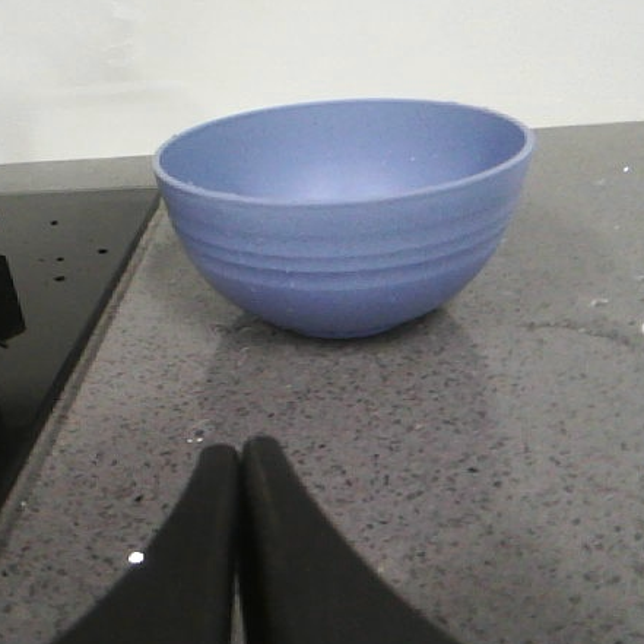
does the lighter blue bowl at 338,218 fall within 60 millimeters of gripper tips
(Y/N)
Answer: N
